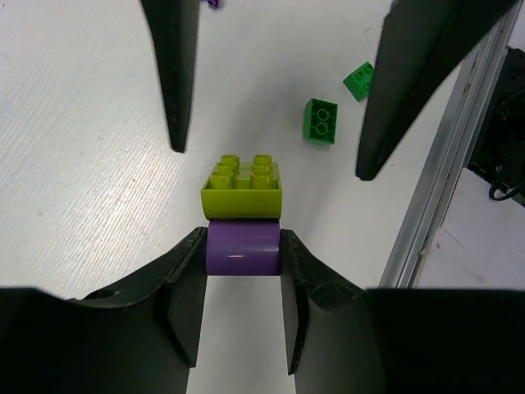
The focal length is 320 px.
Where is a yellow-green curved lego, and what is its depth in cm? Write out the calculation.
Location: (254, 197)
Endpoints: (202, 187), (280, 186)
Size in the image = sqrt((280 - 202)**2 + (187 - 186)**2) = 78 px
Real size ~ 3.2 cm
Distance from the camera = focal length * real size / size in the image = 320 * 3.2 / 78 = 13.1 cm
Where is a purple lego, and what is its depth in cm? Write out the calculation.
Location: (241, 246)
Endpoints: (243, 221), (243, 275)
Size in the image = 275 - 221 = 54 px
Real size ~ 2.3 cm
Distance from the camera = focal length * real size / size in the image = 320 * 2.3 / 54 = 13.6 cm
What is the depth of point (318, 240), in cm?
36.0
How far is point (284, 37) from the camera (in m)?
0.381
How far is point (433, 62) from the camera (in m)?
0.095
